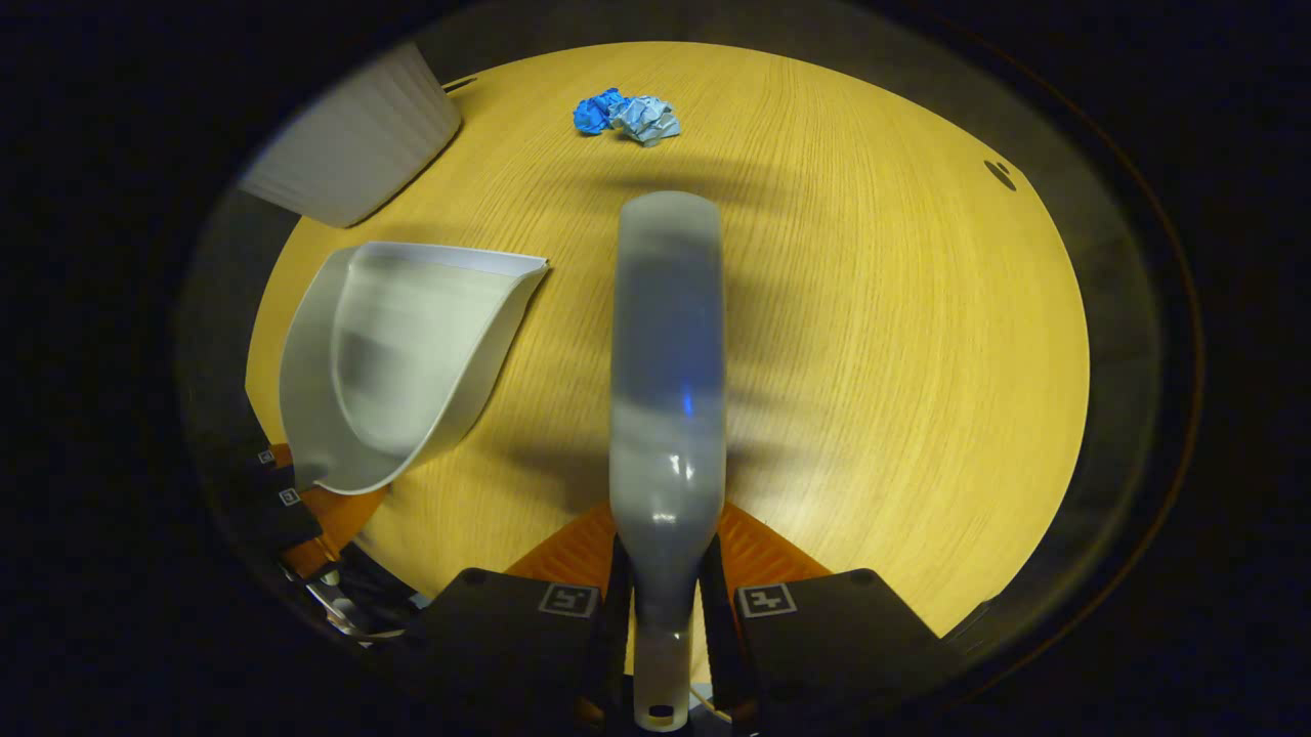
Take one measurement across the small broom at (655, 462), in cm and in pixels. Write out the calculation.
Physical span ≈ 3.7 cm
Edges: (609, 462), (725, 462)
Span in pixels = 725 - 609 = 116 px
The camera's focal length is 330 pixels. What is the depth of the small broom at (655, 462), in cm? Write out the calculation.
Distance = focal length × physical span / span in pixels = 330 × 3.7 / 116 = 10.5 cm
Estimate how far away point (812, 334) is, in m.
0.135
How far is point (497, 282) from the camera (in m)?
0.153
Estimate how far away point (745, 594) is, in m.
0.066
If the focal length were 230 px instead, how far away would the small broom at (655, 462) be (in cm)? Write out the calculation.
Distance = focal length × physical span / span in pixels = 230 × 3.7 / 116 = 7.3 cm
